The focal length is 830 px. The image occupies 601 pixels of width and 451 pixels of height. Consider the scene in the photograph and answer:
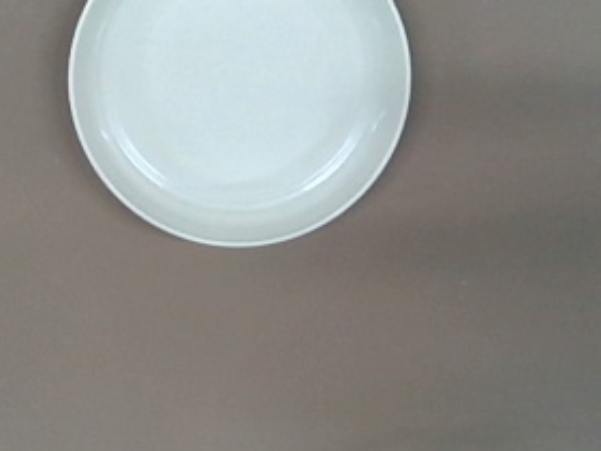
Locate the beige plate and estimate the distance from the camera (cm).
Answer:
[240,75], 49.2 cm

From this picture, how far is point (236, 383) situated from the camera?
0.570 m

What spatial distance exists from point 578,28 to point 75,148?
313 millimetres

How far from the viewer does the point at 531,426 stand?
604 millimetres

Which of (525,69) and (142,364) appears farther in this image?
(142,364)

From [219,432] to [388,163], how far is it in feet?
0.734

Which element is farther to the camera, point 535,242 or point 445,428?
point 445,428

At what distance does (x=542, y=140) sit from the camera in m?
0.528

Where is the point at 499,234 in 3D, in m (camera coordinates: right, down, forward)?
(0.128, 0.005, 0.548)

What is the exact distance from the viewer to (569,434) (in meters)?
0.608

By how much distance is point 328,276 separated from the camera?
54.7 cm

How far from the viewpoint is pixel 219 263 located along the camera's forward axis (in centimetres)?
53.7

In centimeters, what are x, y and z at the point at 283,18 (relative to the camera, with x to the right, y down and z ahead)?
(-1.0, -12.2, 48.1)

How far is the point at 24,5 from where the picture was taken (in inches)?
18.40

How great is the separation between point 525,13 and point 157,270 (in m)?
0.277

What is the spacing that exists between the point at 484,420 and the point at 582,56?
0.258 m

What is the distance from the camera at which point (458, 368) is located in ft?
1.906
